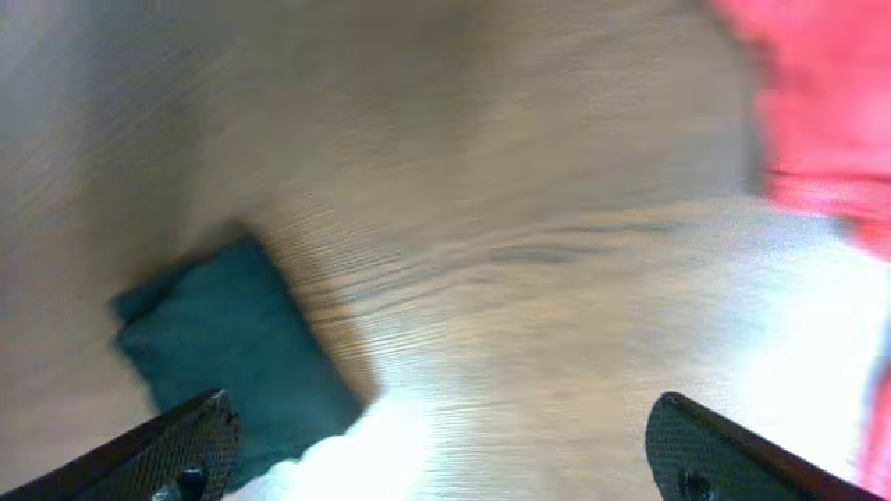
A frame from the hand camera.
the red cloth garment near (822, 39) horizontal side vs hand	Right
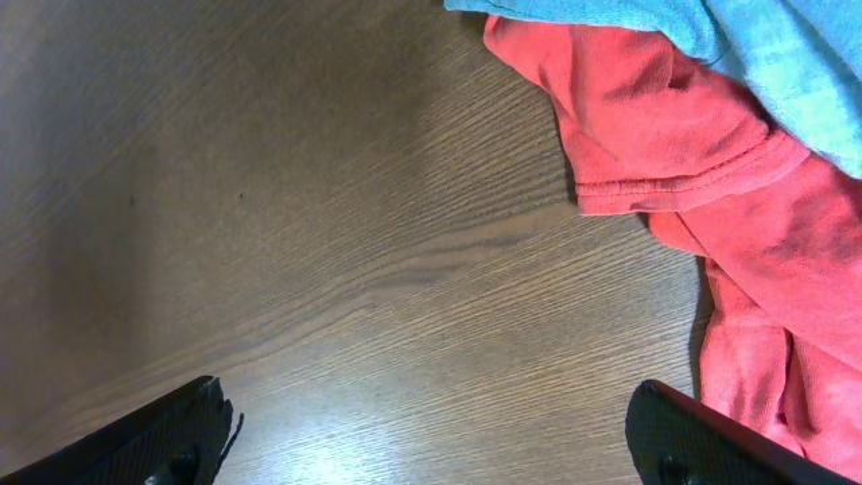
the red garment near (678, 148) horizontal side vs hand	Right
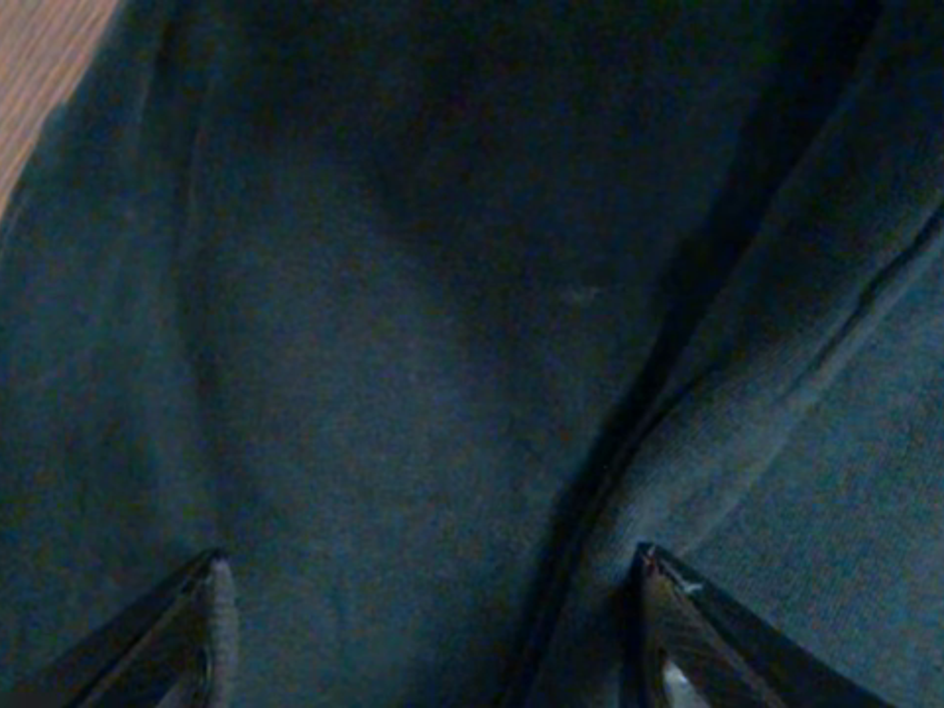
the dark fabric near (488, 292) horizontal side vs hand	Right
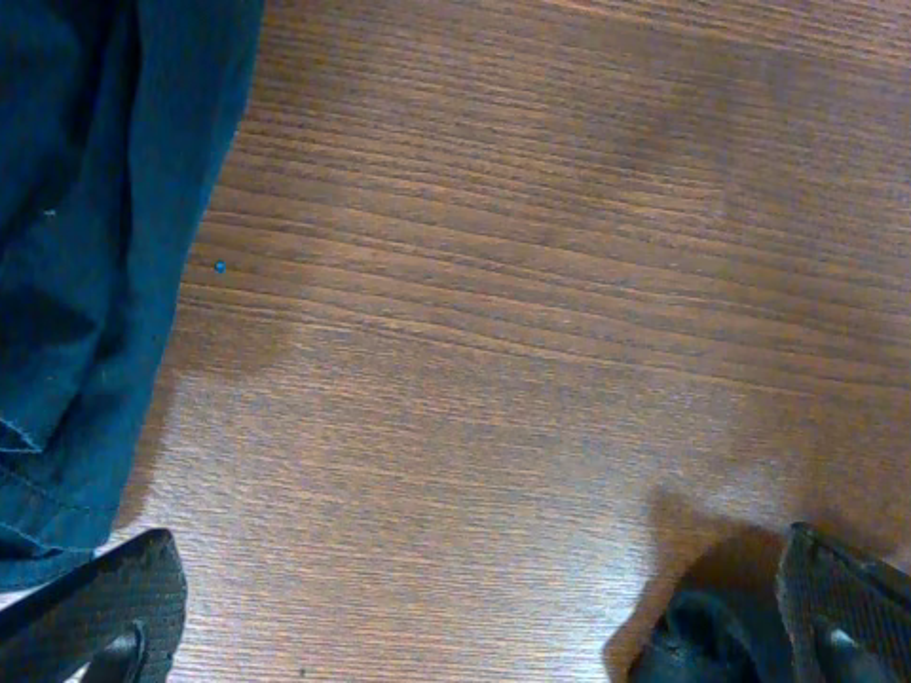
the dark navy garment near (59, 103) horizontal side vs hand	Left
